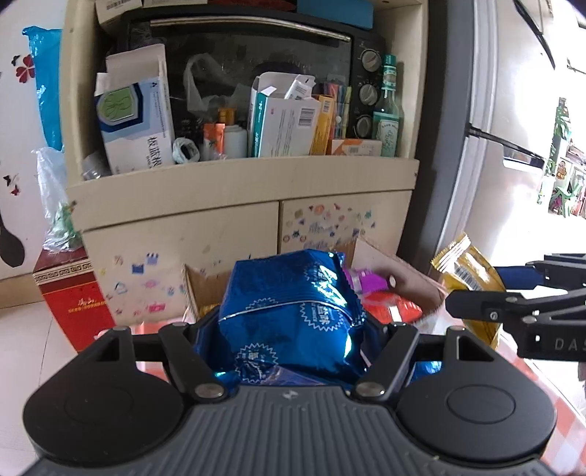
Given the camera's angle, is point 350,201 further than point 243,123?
Yes

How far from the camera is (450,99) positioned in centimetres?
40.3

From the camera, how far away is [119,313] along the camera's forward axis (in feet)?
1.095

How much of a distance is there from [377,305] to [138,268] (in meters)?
0.296

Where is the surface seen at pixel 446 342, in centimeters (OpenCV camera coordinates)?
(5.5, 3.4, 8.0)

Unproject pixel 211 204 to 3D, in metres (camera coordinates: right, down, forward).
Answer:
(-0.095, -0.051, 0.322)

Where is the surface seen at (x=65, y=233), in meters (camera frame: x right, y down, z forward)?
(-0.465, -0.025, 0.424)

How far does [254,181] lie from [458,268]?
0.836ft

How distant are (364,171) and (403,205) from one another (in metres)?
0.125

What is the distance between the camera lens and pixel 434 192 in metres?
0.502

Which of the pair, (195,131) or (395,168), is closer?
(195,131)

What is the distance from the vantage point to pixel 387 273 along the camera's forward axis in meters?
0.392

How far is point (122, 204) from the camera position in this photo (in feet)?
0.895

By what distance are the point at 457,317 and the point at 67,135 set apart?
15.68 inches

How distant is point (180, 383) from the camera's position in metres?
0.062

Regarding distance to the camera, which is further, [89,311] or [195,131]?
[89,311]

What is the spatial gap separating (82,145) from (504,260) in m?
1.013

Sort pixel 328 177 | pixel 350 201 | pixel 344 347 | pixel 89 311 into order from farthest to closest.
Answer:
pixel 89 311, pixel 350 201, pixel 328 177, pixel 344 347

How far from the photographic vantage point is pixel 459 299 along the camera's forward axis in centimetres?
13.8

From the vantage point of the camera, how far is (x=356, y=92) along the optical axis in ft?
1.363

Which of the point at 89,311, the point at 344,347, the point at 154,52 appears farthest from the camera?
the point at 89,311

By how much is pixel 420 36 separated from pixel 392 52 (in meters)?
0.073

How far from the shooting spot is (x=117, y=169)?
0.896ft
